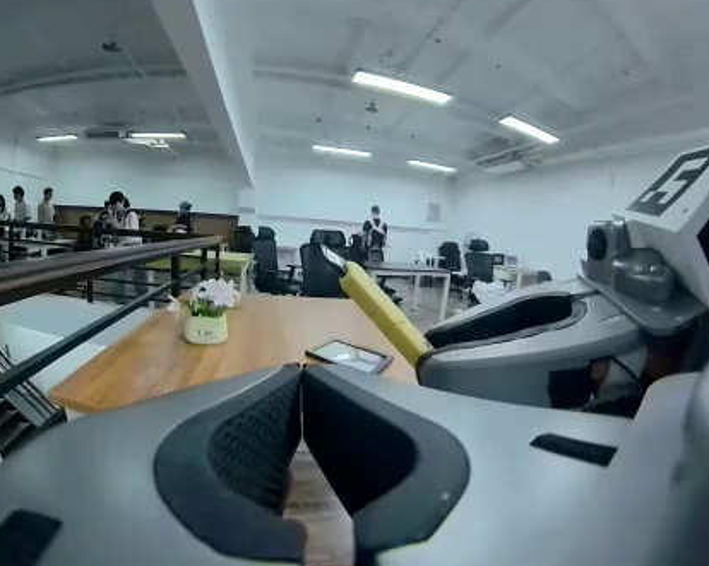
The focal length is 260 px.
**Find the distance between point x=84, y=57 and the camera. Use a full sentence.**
In camera coordinates, point x=84, y=57 has a depth of 1.48 m.

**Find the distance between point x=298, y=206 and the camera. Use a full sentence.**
In camera coordinates, point x=298, y=206 has a depth of 5.75 m.

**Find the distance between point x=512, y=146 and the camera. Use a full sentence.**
In camera coordinates, point x=512, y=146 has a depth of 5.03 m.

